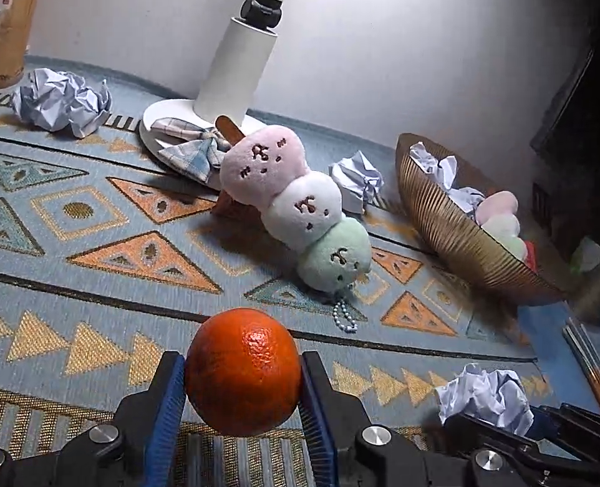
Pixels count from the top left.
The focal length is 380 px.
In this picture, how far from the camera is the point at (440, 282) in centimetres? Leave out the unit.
34.8
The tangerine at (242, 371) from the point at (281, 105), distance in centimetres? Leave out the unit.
38.0
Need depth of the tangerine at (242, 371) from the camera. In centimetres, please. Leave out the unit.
10.0
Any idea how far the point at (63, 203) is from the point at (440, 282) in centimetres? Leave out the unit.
32.0
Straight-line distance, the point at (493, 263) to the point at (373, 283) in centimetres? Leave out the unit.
11.3
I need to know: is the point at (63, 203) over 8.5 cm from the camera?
Yes
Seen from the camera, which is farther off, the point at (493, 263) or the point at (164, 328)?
point at (493, 263)
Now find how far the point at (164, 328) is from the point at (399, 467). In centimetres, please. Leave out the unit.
13.5
